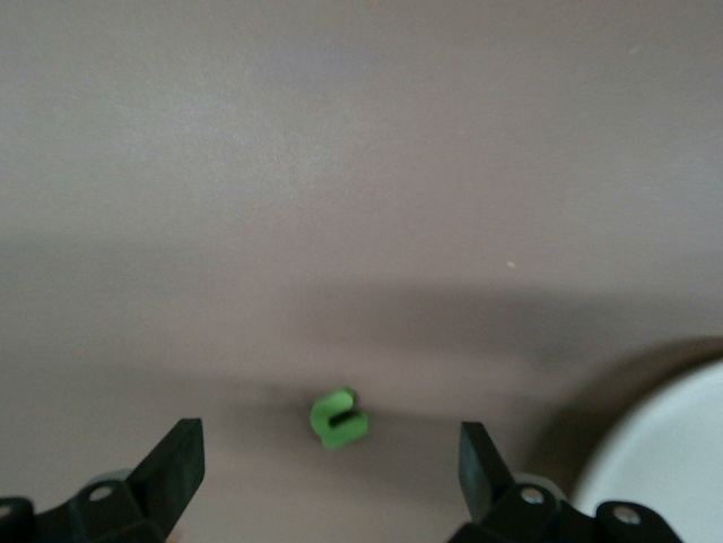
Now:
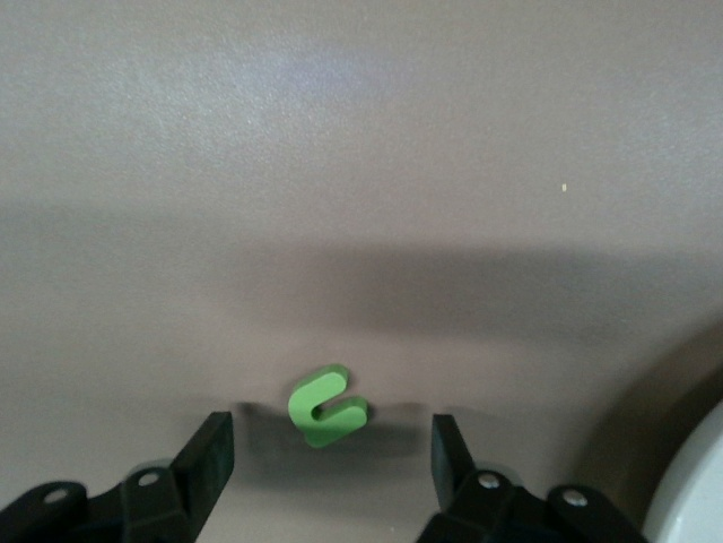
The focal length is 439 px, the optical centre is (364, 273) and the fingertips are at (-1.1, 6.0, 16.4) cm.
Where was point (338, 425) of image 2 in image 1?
[347, 432]
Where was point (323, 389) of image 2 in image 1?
[335, 405]
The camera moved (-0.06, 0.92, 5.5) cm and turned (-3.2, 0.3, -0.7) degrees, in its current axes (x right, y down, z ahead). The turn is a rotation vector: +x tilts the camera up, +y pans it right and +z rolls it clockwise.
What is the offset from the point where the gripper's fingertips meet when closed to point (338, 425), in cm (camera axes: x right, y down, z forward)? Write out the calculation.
In image 1: (347, 432)
Lens distortion: small
Corrected for the turn = (347, 432) rotated by (3.2, -0.3, 0.7) degrees = (343, 405)
Parallax in y = 405 - 425 = -20 px
Pixels from centre = 405 - 273 = 132 px
Depth = (focal length * move down - pixels from centre * move ahead) / parallax = (439 * 0.92 - 132 * 5.5) / (-20) = (403.88 - 726) / (-20) = -322.12 / (-20) = 16.1 cm
Right of the camera = (x - centre x) * depth / focal length = (338 - 364) * 16.1 / 439 = -1.0 cm
Down from the camera = (y - centre y) * depth / focal length = (425 - 273) * 16.1 / 439 = 5.6 cm
From the fingertips = (right, down, depth) - fingertips = (-1.0, 5.6, 16.1) - (-1.1, 6.0, 16.4) = (0.1, -0.4, -0.3) cm
Between the fingers? yes
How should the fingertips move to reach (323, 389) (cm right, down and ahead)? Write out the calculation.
In image 1: (335, 405)
Lens distortion: small
Corrected for the turn = (335, 405) rotated by (3.2, -0.3, 0.7) degrees = (332, 378)
Parallax in y = 378 - 389 = -11 px
Pixels from centre = 378 - 273 = 105 px
Depth = (focal length * move down - pixels from centre * move ahead) / parallax = (439 * 0.92 - 105 * 5.5) / (-11) = (403.88 - 577.5) / (-11) = -173.62 / (-11) = 15.8 cm
Right of the camera = (x - centre x) * depth / focal length = (323 - 364) * 15.8 / 439 = -1.5 cm
Down from the camera = (y - centre y) * depth / focal length = (389 - 273) * 15.8 / 439 = 4.2 cm
From the fingertips = (right, down, depth) - fingertips = (-1.5, 4.2, 15.8) - (-1.1, 6.0, 16.4) = (-0.4, -1.8, -0.6) cm
Between the fingers? no
